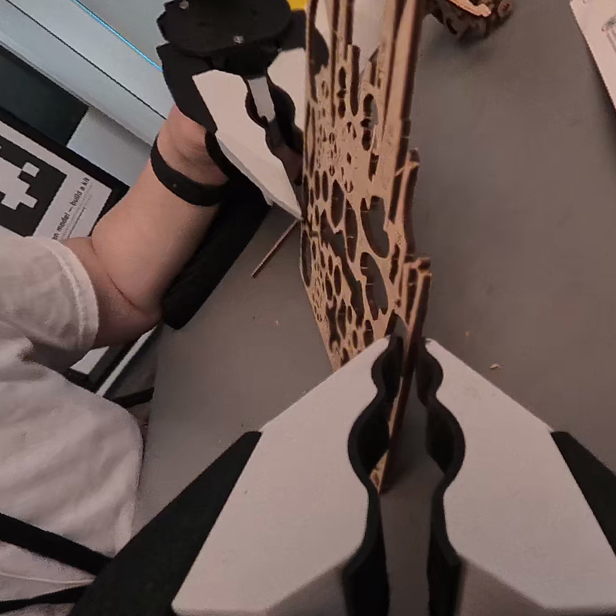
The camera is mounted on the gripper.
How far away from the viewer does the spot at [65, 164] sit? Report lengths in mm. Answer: ~1053 millimeters
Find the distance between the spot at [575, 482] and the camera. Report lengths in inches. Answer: ~2.8 inches
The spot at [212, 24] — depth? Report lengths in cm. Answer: ~31.7 centimeters
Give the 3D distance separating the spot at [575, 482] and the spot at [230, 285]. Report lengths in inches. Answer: ~15.5 inches
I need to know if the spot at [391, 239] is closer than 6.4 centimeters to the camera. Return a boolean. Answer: False
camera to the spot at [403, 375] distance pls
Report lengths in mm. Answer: ~134 millimeters
